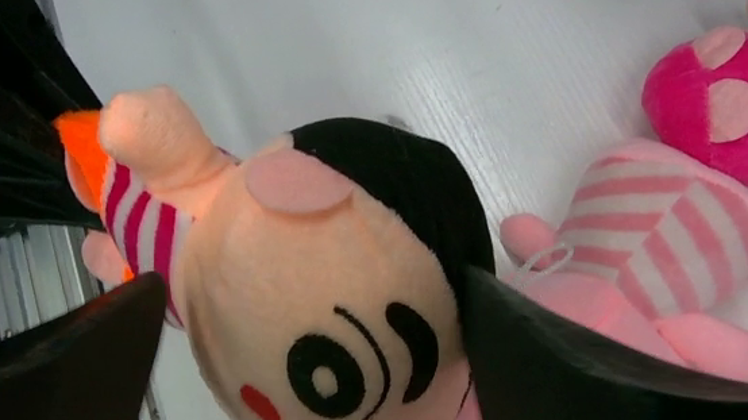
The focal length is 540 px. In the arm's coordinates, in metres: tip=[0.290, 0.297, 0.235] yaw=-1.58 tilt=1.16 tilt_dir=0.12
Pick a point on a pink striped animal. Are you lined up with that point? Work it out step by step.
Pink striped animal: at (658, 234)
Going straight down, the gripper lands at: (310, 281)
Offset right in the image ~ 0.123 m
Offset up in the image ~ 0.032 m
Image right, in the arm's axes = (cos(yaw), sin(yaw)) = (cos(-1.58), sin(-1.58)) = (-0.009, -1.000)
Image up, in the arm's axes = (-sin(yaw), cos(yaw)) = (1.000, -0.009)
Move = offset right * image right + offset up * image up = 0.123 * (-0.009, -1.000) + 0.032 * (1.000, -0.009) = (0.031, -0.123) m
Goal = tip + move = (0.290, 0.297) + (0.031, -0.123) = (0.321, 0.174) m
Distance to move = sqrt(0.031**2 + (-0.123)**2) = 0.127 m
Lined up (within 0.02 m)? 0.127 >= 0.02, so no
